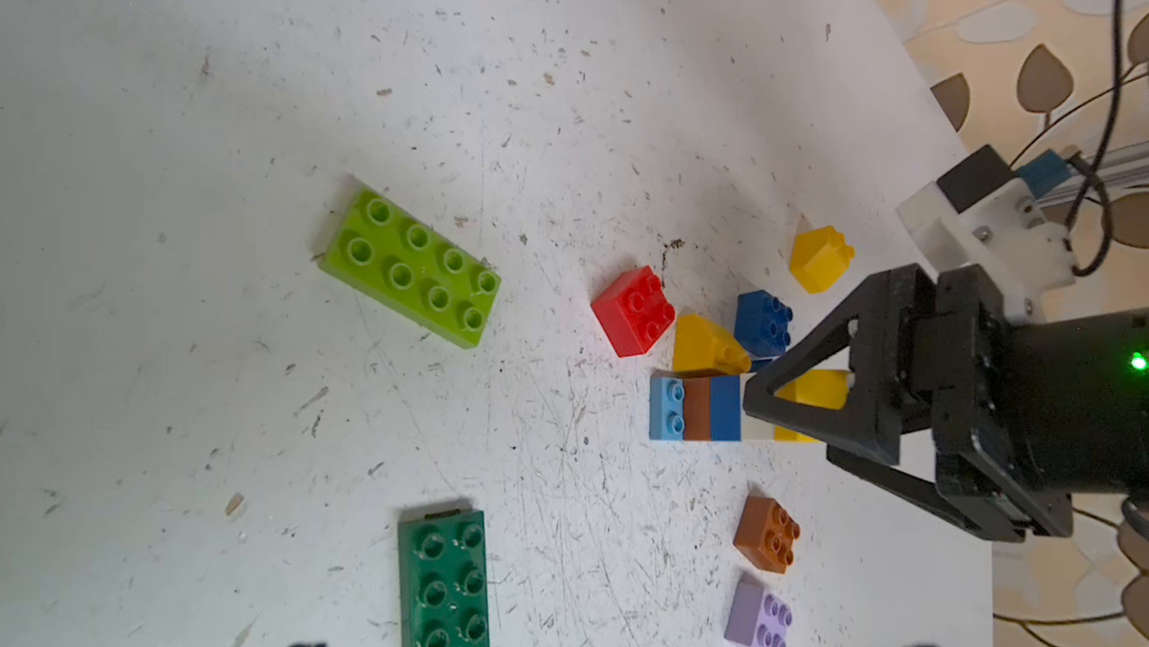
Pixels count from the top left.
1. Suppose a haze effect is added that grows stronger toward the top of the picture; which of the red brick at [633, 310] or the dark green oblong brick at [446, 610] looks hazier?
the red brick
2. If the gripper were lined up over the dark green oblong brick at [446, 610] but meant to reach the red brick at [633, 310], which way should it shift in the image, left or right?
right
